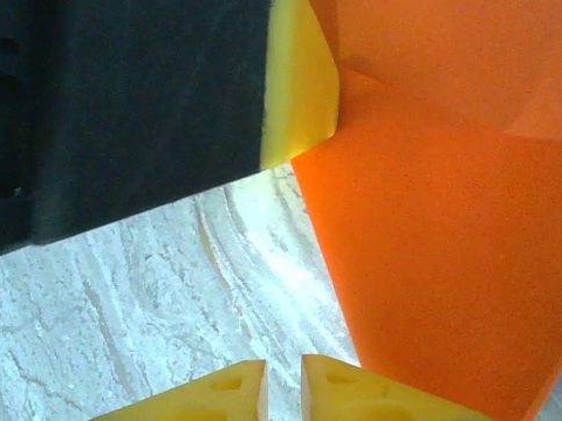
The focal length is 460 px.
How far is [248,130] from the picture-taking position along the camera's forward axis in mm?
75

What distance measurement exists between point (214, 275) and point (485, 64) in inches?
3.48

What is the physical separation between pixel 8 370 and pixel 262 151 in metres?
0.179

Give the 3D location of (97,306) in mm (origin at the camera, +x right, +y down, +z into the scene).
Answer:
(-65, 34, 161)

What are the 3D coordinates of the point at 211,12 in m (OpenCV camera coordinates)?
(-0.011, -0.031, 0.070)

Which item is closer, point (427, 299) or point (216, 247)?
point (427, 299)

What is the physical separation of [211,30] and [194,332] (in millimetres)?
96

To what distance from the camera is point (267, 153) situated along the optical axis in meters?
0.078

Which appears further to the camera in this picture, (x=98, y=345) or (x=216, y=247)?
(x=98, y=345)

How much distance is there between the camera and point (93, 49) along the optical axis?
0.202 ft

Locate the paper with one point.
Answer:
[466, 218]

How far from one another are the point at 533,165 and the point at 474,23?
0.104 ft

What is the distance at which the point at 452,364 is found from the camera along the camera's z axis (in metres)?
0.100

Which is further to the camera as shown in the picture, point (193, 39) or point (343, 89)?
point (343, 89)

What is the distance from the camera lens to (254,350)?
0.129m

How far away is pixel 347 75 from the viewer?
4.26 inches

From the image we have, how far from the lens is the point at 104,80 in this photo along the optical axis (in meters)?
0.063

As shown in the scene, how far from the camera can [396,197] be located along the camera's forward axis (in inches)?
4.08
